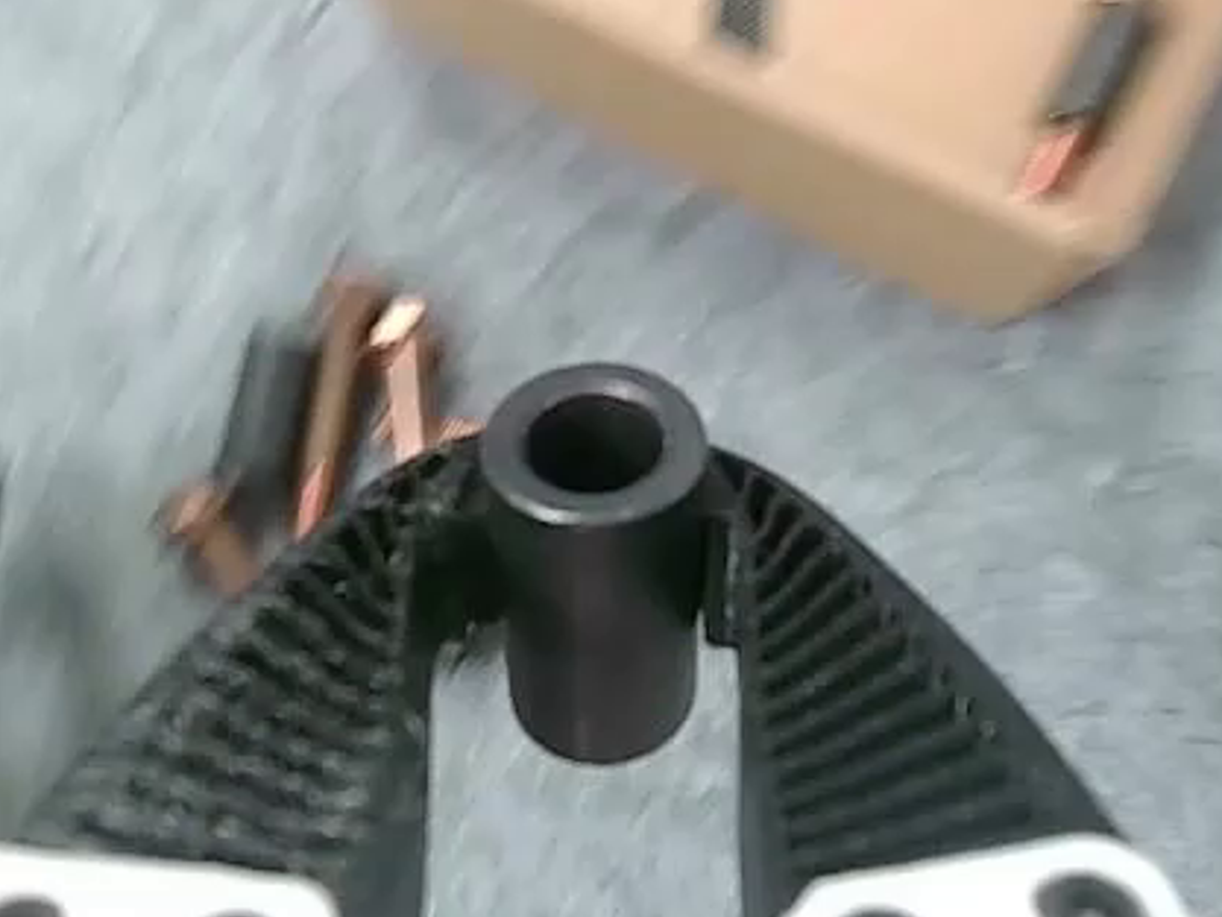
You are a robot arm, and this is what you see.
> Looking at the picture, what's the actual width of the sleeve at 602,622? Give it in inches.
0.8 inches.
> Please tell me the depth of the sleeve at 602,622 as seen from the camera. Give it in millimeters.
122 millimeters.
